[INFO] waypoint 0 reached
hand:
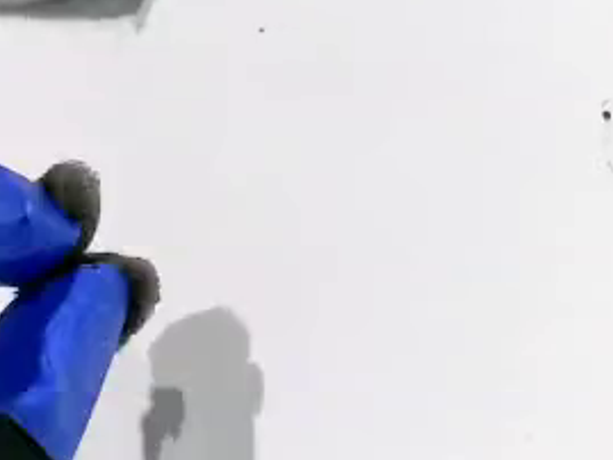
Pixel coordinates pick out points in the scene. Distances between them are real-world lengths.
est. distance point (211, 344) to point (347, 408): 27 millimeters
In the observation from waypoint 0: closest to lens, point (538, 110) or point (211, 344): point (538, 110)
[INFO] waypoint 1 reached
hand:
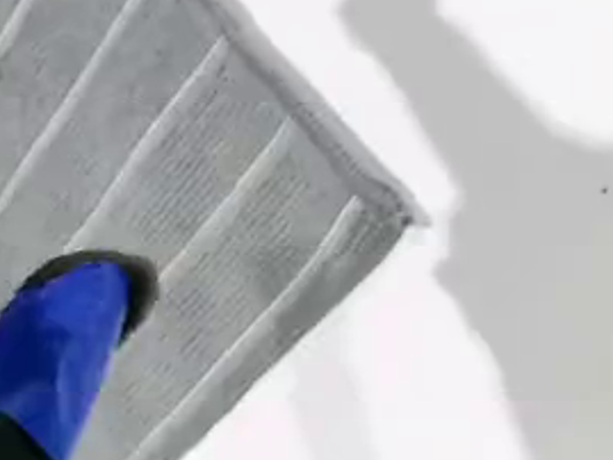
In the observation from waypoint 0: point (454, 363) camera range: 135 millimeters
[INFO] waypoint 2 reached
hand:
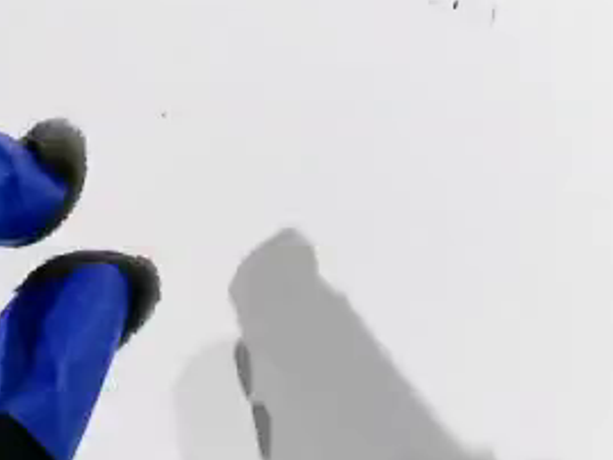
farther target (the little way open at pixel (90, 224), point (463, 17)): the little way open at pixel (90, 224)
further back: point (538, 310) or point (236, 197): point (236, 197)
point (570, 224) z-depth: 115 millimeters
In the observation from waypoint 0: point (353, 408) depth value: 142 millimeters
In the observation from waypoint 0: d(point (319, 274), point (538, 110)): 38 millimeters
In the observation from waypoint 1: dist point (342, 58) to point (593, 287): 65 millimeters
